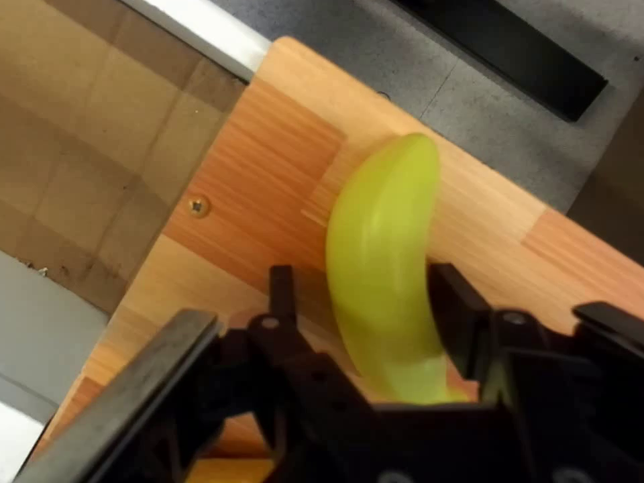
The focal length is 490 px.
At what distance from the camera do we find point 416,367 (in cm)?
16.9

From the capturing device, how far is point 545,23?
30.74 inches

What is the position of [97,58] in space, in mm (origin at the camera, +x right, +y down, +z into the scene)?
(-119, -97, 254)

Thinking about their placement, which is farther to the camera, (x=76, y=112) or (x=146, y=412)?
(x=76, y=112)

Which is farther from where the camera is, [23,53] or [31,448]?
[23,53]

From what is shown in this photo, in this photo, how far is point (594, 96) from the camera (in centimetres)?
80.0

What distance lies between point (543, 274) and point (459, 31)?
0.67 meters

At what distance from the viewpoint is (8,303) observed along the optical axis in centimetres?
23.9

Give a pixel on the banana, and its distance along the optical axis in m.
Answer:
(382,261), 0.159 m

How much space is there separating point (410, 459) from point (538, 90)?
0.83 metres

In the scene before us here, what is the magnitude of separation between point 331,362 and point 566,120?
83.8 centimetres

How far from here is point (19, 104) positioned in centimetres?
25.8

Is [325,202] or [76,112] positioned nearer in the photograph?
[325,202]

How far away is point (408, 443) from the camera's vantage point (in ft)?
0.28

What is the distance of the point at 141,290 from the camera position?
0.615ft

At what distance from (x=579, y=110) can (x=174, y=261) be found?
2.613 ft

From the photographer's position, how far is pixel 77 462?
0.08m

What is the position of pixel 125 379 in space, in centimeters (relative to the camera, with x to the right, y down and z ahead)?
(-4.1, 2.8, 9.9)
